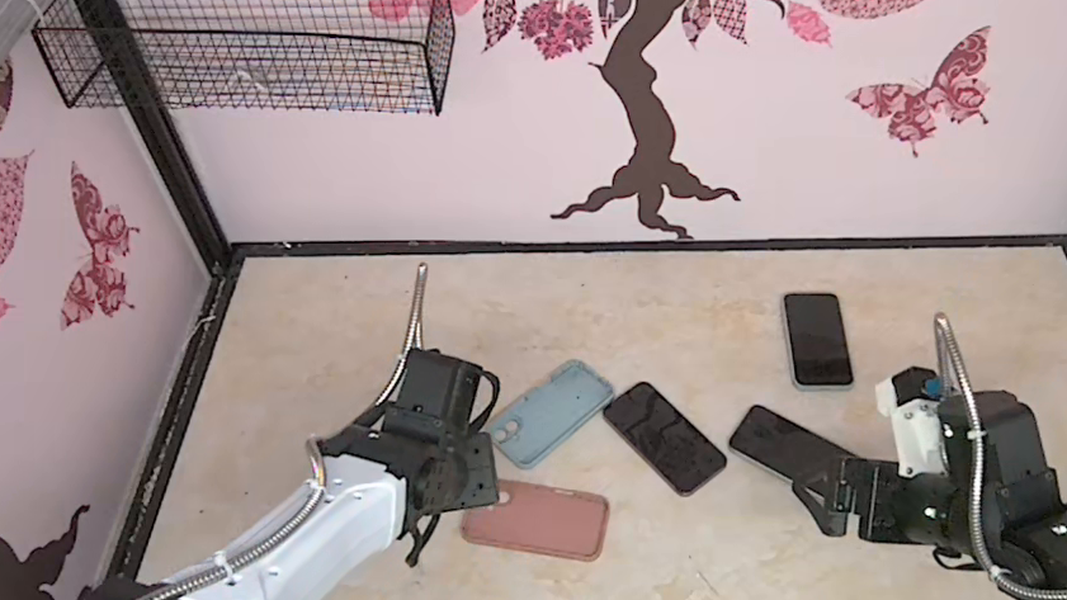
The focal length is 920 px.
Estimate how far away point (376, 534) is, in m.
0.61
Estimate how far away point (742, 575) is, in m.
0.94
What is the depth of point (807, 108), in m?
1.14
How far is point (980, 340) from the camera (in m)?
1.14
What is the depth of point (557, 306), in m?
1.17
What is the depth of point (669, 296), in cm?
119.6
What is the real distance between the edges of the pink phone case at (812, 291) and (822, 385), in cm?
13.7
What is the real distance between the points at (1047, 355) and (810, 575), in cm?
43.9
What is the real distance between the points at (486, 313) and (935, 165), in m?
0.61
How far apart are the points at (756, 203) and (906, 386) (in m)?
0.52
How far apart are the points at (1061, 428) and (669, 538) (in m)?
0.48
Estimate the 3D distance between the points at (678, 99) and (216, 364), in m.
0.65
